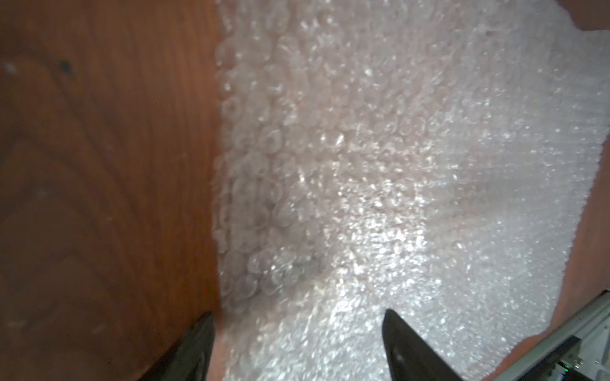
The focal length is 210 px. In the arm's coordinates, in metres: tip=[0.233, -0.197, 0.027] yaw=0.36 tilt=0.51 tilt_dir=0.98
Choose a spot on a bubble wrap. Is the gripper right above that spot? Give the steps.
Bubble wrap: pixel (414, 130)
Going straight down, the gripper lands at: (292, 299)
Error right in the image ≈ 0.064 m
Error up in the image ≈ 0.077 m
Image right, in the arm's axes = (cos(yaw), sin(yaw)) = (cos(0.36), sin(0.36)) = (0.936, 0.352)
Image up, in the arm's axes = (-sin(yaw), cos(yaw)) = (-0.352, 0.936)
Move = error right * image right + error up * image up = 0.064 * (0.936, 0.352) + 0.077 * (-0.352, 0.936) = (0.033, 0.095) m
Target = tip + move = (0.233, -0.197) + (0.033, 0.095) = (0.266, -0.102) m
Length of the move = sqrt(0.033^2 + 0.095^2) = 0.101 m
Lined up (within 0.02 m)? 0.101 >= 0.02, so no
